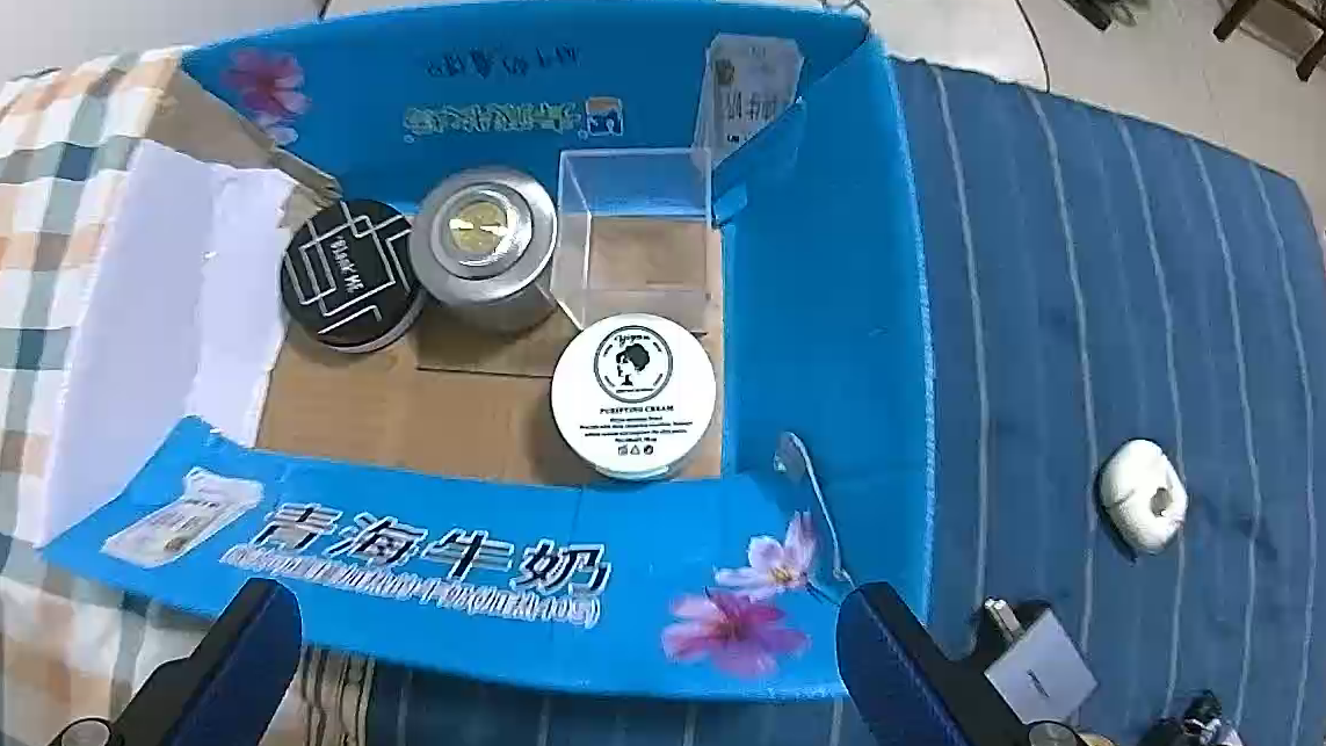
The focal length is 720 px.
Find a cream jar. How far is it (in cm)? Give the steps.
Pixel: (633, 396)
Edge pixels: (573, 454), (692, 335)
Size in pixels = √((692 - 573)² + (454 - 335)²) = 168 px
Real size ≈ 6.8 cm
Distance = focal length × real size / size in pixels = 720 × 6.8 / 168 = 29.1 cm
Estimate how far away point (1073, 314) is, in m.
0.307
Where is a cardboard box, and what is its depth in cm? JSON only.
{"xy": [804, 252], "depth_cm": 27.9}
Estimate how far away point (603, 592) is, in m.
0.245
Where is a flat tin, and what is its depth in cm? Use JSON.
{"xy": [349, 272], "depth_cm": 33.2}
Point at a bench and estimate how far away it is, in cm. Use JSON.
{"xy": [1094, 298], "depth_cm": 30.7}
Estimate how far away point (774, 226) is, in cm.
30.1
